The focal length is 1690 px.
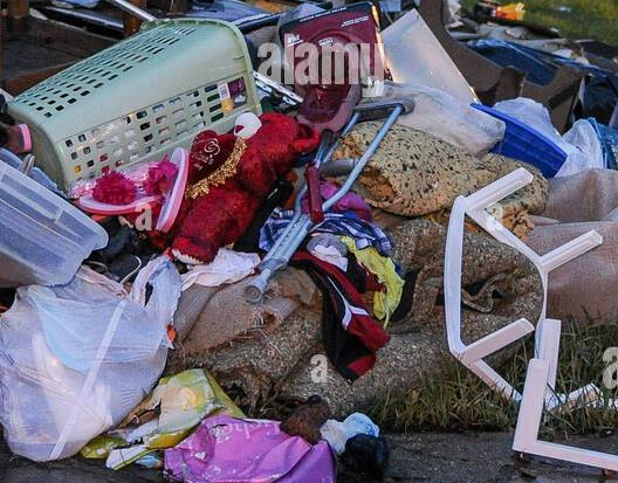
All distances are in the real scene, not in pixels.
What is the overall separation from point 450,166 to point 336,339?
95cm

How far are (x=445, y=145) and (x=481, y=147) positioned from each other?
12.3 inches

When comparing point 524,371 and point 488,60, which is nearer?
point 524,371

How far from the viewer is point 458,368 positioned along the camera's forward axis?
519 centimetres

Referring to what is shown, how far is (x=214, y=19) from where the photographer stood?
6171 millimetres

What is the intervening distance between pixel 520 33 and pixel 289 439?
16.4ft

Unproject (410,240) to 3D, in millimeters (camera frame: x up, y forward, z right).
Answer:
(4, 5457, 326)

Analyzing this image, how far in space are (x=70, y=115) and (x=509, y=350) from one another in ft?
5.16

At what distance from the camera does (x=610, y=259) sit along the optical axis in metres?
5.53

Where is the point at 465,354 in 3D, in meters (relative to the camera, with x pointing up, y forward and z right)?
(-0.33, 5.00, 0.46)

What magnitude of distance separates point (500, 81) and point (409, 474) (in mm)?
2997

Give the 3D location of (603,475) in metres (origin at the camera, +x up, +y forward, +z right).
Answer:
(-0.64, 4.70, 0.81)

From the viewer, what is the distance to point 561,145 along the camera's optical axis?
250 inches

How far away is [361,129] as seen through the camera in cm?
577

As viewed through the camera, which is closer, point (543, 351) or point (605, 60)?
point (543, 351)

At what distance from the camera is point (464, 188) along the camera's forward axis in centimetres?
557

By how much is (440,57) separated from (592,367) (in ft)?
6.34

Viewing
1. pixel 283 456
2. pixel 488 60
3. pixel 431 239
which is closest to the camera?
pixel 283 456

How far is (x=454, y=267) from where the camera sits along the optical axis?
5031mm

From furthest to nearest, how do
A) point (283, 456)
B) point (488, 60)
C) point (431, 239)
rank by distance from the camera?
point (488, 60)
point (431, 239)
point (283, 456)

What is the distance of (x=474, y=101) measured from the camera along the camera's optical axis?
6894 millimetres

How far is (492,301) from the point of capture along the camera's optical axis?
5.35 metres
